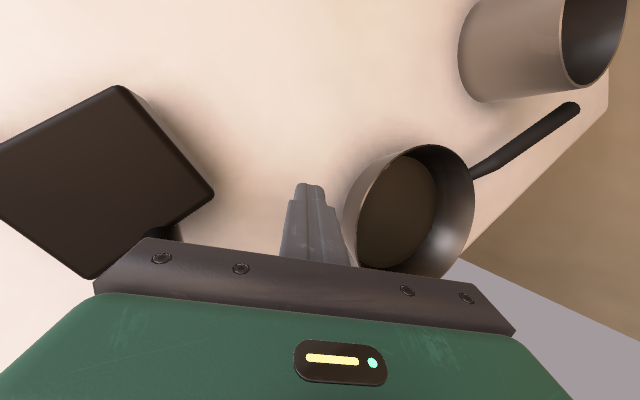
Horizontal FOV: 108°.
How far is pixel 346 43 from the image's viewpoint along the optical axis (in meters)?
0.239

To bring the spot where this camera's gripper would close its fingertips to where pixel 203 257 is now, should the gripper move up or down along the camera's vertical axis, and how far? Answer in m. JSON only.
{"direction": "down", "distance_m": 0.018}

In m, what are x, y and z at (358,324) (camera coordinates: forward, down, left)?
(0.056, 0.030, -0.009)

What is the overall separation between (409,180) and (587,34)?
267 mm

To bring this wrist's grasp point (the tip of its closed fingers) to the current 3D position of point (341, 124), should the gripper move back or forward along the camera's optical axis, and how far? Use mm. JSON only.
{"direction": "forward", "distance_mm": 70}

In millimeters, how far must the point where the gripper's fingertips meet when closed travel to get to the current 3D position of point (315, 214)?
53

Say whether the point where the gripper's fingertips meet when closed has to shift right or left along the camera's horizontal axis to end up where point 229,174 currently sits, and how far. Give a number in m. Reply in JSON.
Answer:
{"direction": "left", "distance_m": 0.076}

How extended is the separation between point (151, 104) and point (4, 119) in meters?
0.086

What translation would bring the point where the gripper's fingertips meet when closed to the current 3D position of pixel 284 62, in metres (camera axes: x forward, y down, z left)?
(0.034, -0.127, 0.024)

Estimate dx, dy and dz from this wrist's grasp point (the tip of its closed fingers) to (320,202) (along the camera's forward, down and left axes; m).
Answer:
(-0.036, 0.003, -0.010)

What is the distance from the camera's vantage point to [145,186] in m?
0.155

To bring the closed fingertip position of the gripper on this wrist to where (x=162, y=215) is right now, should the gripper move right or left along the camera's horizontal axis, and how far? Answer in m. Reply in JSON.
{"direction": "left", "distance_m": 0.100}

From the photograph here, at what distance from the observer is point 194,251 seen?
0.068m

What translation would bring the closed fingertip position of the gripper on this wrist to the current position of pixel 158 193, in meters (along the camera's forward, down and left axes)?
(-0.027, -0.003, 0.100)

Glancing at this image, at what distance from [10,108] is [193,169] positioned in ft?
0.410

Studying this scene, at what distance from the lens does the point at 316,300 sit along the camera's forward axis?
6.1cm

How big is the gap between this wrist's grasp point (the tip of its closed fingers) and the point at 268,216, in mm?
76

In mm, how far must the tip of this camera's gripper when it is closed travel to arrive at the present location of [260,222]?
81

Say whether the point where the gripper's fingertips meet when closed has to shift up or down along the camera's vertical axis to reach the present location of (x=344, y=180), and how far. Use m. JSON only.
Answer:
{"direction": "up", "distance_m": 0.021}

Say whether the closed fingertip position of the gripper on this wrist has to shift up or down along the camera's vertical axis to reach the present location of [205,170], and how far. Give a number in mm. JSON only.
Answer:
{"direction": "up", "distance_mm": 25}
